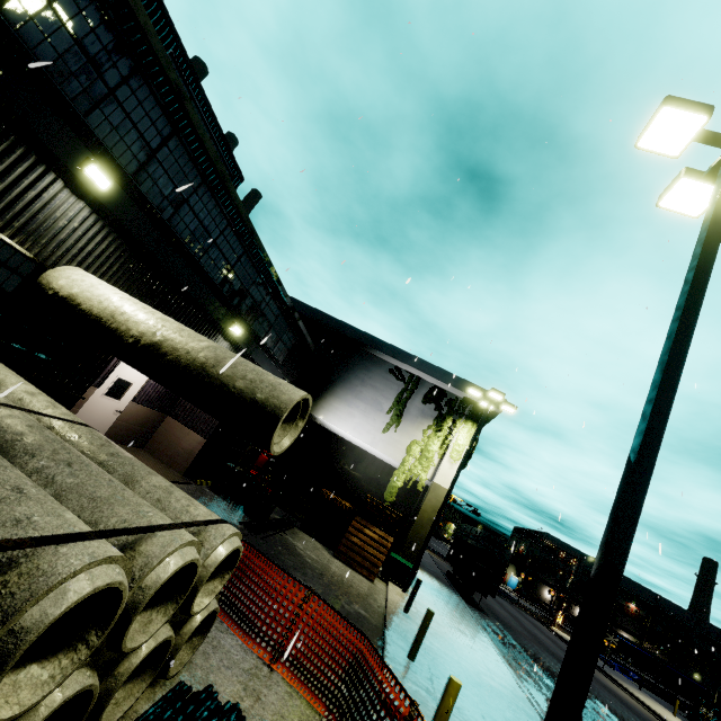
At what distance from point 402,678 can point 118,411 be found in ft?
36.4

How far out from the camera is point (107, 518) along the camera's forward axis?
3.28m

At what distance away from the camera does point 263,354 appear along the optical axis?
14.7m

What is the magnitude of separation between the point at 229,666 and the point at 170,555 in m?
3.35

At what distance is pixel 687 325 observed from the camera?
4.24 meters

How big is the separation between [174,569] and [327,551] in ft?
45.5

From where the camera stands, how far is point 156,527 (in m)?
3.25

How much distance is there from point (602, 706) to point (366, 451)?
17234 millimetres

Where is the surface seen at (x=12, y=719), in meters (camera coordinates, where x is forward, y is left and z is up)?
(2.17, 2.09, -2.16)

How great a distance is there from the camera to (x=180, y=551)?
335cm

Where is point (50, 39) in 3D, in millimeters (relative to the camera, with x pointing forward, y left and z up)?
(5320, 4580, 4730)

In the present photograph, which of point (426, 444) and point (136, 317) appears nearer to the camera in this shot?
point (136, 317)

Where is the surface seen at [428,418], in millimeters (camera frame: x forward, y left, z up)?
(20578, -3891, -3312)

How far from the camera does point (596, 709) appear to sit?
16719 millimetres

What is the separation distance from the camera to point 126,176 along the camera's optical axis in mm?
6977

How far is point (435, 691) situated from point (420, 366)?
14589 millimetres

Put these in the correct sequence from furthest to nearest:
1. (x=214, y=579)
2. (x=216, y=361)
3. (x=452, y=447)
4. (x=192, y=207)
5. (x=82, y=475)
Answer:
1. (x=452, y=447)
2. (x=192, y=207)
3. (x=216, y=361)
4. (x=214, y=579)
5. (x=82, y=475)

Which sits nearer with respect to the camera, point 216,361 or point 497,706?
point 216,361

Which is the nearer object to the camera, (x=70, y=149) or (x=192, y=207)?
(x=70, y=149)

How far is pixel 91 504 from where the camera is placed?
3352 mm

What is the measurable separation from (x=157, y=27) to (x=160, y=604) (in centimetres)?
1237

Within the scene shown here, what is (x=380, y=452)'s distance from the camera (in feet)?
66.2

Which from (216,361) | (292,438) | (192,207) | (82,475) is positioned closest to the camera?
(82,475)
